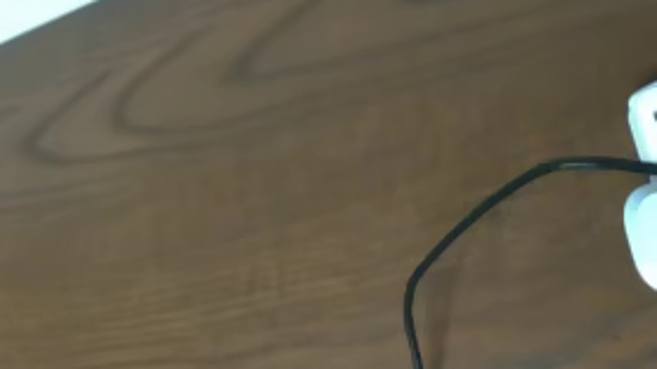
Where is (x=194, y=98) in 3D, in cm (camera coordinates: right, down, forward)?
(-9.4, -6.1, 54.7)

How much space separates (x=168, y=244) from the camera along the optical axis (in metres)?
0.527

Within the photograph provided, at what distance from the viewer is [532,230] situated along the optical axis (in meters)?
0.415

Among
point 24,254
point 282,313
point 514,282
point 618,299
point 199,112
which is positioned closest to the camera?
point 618,299

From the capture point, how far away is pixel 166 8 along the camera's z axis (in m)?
0.580

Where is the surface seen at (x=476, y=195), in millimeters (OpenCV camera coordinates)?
(84, 6, 435)

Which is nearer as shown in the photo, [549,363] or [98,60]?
[549,363]

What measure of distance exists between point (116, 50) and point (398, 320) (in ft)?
1.020

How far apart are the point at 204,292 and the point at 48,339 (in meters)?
0.139

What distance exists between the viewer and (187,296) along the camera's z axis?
50.9cm

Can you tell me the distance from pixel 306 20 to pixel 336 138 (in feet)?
0.294

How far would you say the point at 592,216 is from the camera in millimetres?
402

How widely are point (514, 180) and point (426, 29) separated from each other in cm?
11.4

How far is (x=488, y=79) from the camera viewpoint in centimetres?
44.8

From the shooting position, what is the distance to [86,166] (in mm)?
579

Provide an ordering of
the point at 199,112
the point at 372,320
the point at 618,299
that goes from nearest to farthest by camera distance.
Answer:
the point at 618,299 < the point at 372,320 < the point at 199,112

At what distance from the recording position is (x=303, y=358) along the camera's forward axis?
1.508ft

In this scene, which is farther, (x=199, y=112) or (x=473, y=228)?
(x=199, y=112)

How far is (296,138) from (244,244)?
0.077m

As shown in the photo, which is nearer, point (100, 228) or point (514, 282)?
point (514, 282)

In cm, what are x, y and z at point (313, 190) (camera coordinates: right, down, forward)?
(-0.9, 0.4, 48.5)

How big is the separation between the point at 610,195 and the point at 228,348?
250 millimetres

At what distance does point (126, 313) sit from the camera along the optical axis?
53.0cm
